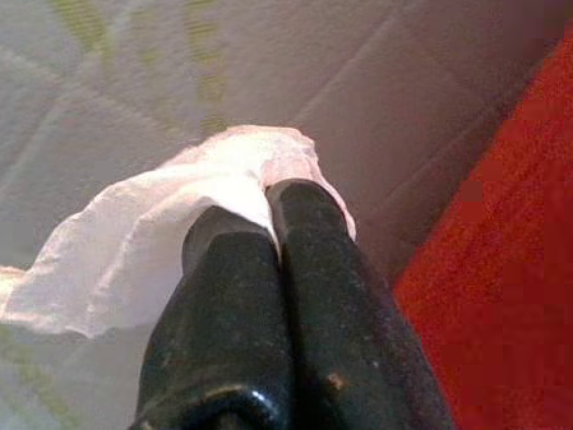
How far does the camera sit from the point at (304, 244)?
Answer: 2.7 inches
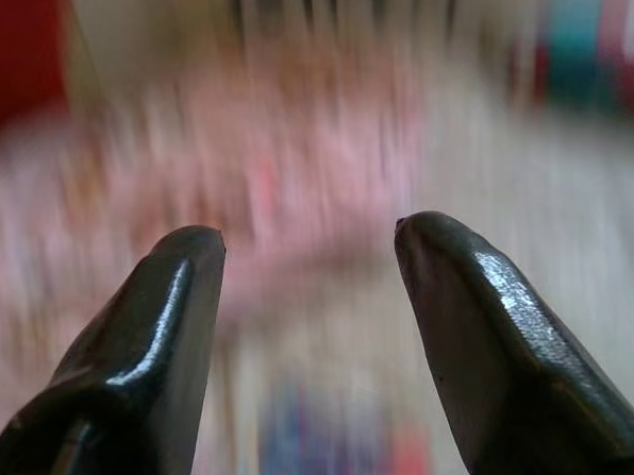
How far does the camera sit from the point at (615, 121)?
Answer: 33.1 inches
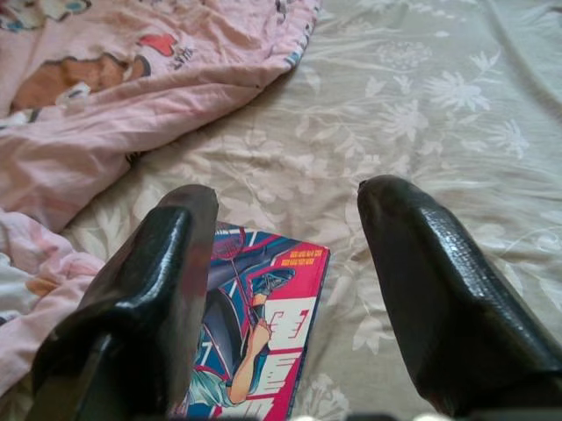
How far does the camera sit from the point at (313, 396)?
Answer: 10.1 inches
